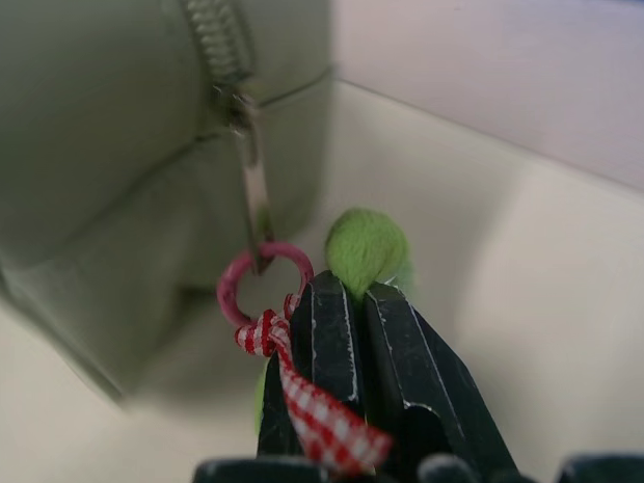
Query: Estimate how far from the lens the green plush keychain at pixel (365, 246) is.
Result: 3.6 inches
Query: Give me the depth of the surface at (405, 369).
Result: 2.5 inches
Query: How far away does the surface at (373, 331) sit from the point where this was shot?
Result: 2.8 inches
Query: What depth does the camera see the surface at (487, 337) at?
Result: 5.5 inches
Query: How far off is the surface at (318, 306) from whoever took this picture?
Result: 3.0 inches
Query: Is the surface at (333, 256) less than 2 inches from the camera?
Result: no
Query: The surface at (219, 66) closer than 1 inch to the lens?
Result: no
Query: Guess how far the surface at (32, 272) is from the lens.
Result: 3.4 inches
